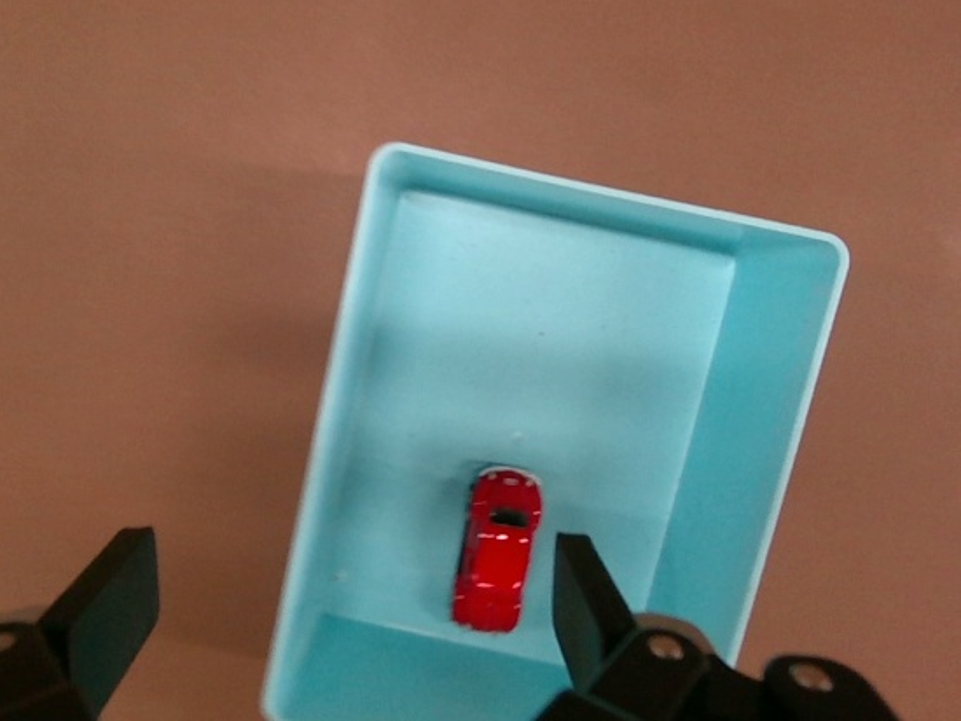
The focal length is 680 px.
In the real world, the longest dimension of the red beetle toy is about 3.8 in.
The blue box is at a depth of 17.1 in.
The real width of the red beetle toy is roughly 1.5 in.
